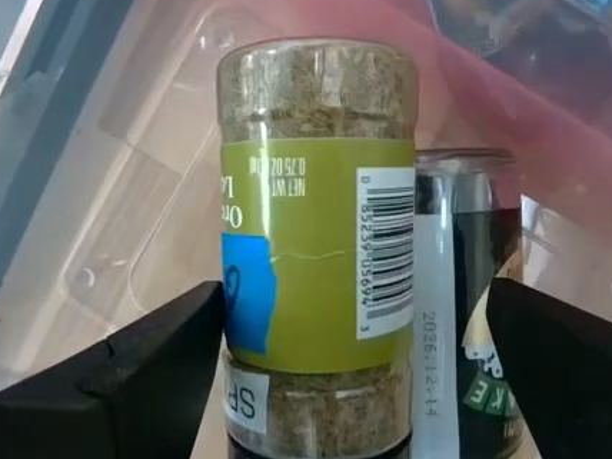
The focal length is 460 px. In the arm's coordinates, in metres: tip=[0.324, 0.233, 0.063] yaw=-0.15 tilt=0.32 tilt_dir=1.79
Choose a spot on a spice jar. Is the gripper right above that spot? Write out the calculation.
Spice jar: pixel (315, 213)
Spot straight below the gripper: (357, 298)
Error right in the picture ≈ -0.007 m
Error up in the picture ≈ 0.021 m
Picture right, in the arm's axes = (cos(yaw), sin(yaw)) = (cos(-0.15), sin(-0.15)) = (0.989, -0.149)
Picture up, in the arm's axes = (-sin(yaw), cos(yaw)) = (0.149, 0.989)
Move = error right × picture right + error up × picture up = -0.007 × (0.989, -0.149) + 0.021 × (0.149, 0.989) = (-0.004, 0.022) m
Target = tip + move = (0.324, 0.233) + (-0.004, 0.022) = (0.320, 0.255) m
Distance to move = √((-0.004)² + 0.022²) = 0.022 m
Lined up (within 0.02 m)? 0.022 ≥ 0.02, so no
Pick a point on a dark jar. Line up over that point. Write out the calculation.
Dark jar: pixel (482, 299)
Spot straight below the gripper: (357, 298)
Error right in the picture ≈ 0.029 m
Error up in the picture ≈ -0.001 m
Picture right, in the arm's axes = (cos(yaw), sin(yaw)) = (cos(-0.15), sin(-0.15)) = (0.989, -0.149)
Picture up, in the arm's axes = (-sin(yaw), cos(yaw)) = (0.149, 0.989)
Move = error right × picture right + error up × picture up = 0.029 × (0.989, -0.149) + (-0.001) × (0.149, 0.989) = (0.029, -0.005) m
Target = tip + move = (0.324, 0.233) + (0.029, -0.005) = (0.353, 0.228) m
Distance to move = √(0.029² + (-0.005)²) = 0.029 m
Already lined up (within 0.02 m)? 0.029 ≥ 0.02, so no
